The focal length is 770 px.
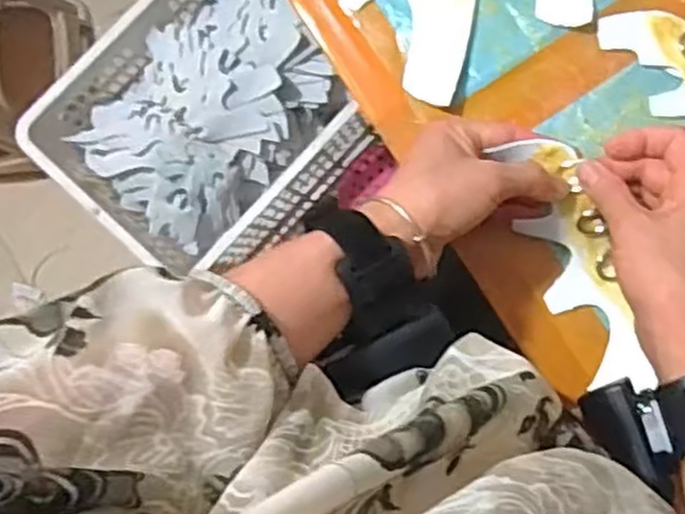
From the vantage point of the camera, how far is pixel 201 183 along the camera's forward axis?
1100 millimetres

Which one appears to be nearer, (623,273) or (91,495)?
(91,495)

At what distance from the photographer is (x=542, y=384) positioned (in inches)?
12.55

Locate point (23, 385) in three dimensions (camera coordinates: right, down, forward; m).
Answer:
(-0.114, 0.046, 0.310)

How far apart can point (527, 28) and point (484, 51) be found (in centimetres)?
3.3

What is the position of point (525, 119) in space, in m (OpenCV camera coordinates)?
(0.122, -0.092, 0.495)

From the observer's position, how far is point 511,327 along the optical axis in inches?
19.49

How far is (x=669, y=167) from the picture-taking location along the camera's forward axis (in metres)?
0.416

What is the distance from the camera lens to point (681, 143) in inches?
15.96

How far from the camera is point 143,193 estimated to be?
111.6 cm

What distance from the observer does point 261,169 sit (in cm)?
114.8

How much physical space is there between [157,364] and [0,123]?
884mm

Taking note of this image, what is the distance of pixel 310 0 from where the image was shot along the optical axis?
1.706ft

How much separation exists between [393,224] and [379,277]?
1.11 inches

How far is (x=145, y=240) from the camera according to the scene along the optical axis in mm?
1090

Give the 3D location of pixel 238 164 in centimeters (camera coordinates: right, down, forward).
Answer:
(-13.9, -13.2, 112.3)

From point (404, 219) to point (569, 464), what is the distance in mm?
149

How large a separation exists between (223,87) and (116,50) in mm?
157

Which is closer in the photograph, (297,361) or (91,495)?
(91,495)

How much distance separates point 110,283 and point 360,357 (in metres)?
0.129
